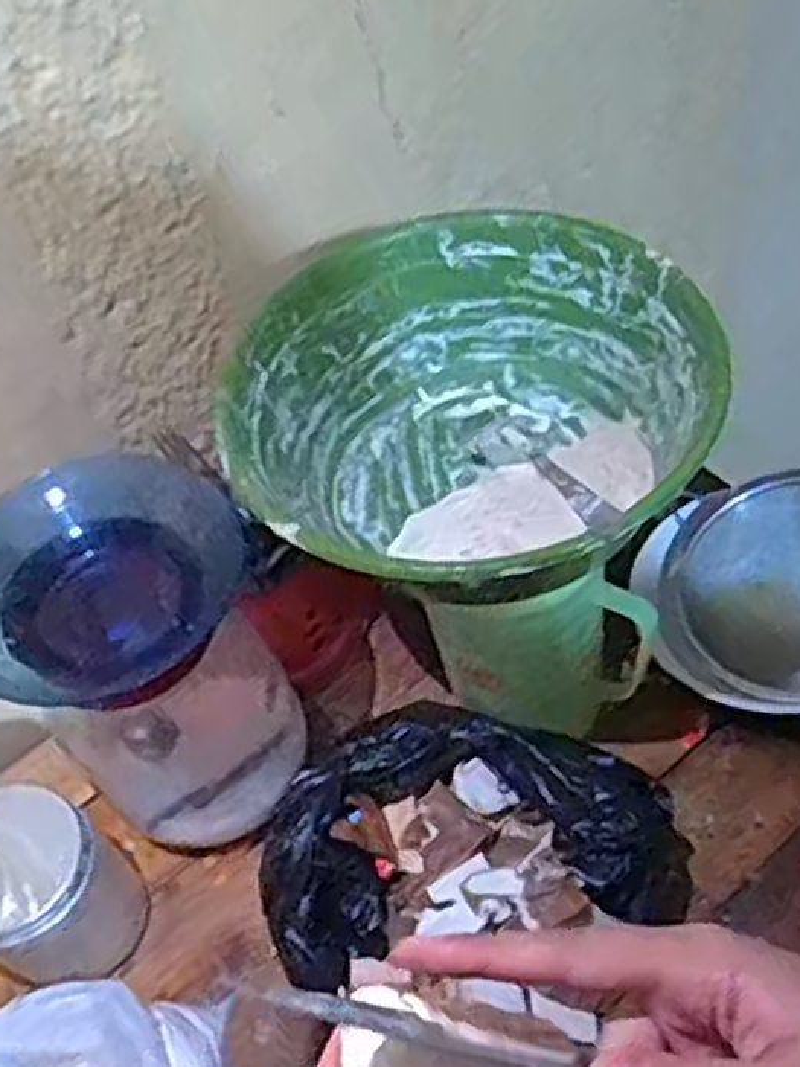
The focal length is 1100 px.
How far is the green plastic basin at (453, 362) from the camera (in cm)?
56.3
